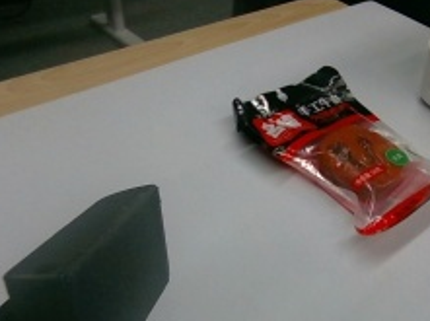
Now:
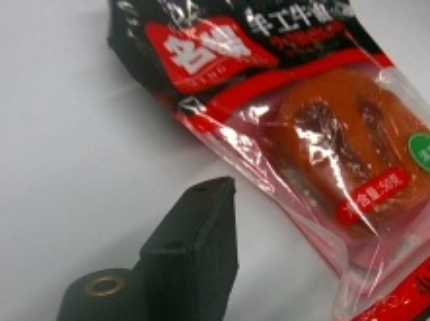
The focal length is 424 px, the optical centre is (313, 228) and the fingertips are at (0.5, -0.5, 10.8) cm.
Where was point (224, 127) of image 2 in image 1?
[295, 157]
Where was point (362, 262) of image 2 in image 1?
[366, 205]
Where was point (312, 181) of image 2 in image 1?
[338, 175]
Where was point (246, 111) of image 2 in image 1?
[304, 149]
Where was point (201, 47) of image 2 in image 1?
[277, 126]
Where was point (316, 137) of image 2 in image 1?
[338, 156]
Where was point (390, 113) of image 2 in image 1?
[375, 142]
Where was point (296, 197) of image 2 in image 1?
[332, 183]
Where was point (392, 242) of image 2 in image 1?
[382, 200]
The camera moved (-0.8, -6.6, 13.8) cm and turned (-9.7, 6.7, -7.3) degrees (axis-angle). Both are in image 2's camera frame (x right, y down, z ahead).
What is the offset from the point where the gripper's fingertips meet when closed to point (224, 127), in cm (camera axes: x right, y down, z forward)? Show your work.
Same point in image 1: (295, 157)
Lens distortion: small
Without the rotation = (295, 157) rotated by (9.7, -6.7, 7.3) degrees = (257, 74)
Shift in y = 74 - 127 = -53 px
Pixels from centre = 74 - 228 = -154 px
Depth = (focal length * move down - pixels from centre * move ahead) / shift = (424 * (-6.6) - (-154) * 13.8) / (-53) = (-2798.4 - (-2125.2)) / (-53) = -673.2 / (-53) = 12.7 cm
Right of the camera = (x - centre x) * depth / focal length = (224 - 313) * 12.7 / 424 = -2.7 cm
Down from the camera = (y - centre y) * depth / focal length = (127 - 228) * 12.7 / 424 = -3.0 cm
From the fingertips = (right, down, depth) - fingertips = (-2.7, -3.0, 12.7) - (0.5, -0.5, 10.8) = (-3.2, -2.5, 1.9) cm
If I closed now, would that point be between the fingertips? no
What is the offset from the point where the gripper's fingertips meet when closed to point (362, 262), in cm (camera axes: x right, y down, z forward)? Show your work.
Same point in image 1: (366, 205)
Lens distortion: small
Without the rotation = (366, 205) rotated by (9.7, -6.7, 7.3) degrees = (324, 136)
Shift in y = 136 - 262 = -126 px
Pixels from centre = 136 - 228 = -92 px
Depth = (focal length * move down - pixels from centre * move ahead) / shift = (424 * (-6.6) - (-92) * 13.8) / (-126) = (-2798.4 - (-1269.6)) / (-126) = -1528.8 / (-126) = 12.1 cm
Right of the camera = (x - centre x) * depth / focal length = (362 - 313) * 12.1 / 424 = 1.4 cm
Down from the camera = (y - centre y) * depth / focal length = (262 - 228) * 12.1 / 424 = 1.0 cm
From the fingertips = (right, down, depth) - fingertips = (1.4, 1.0, 12.1) - (0.5, -0.5, 10.8) = (0.9, 1.5, 1.3) cm
If I closed now, would that point be between the fingertips? maybe
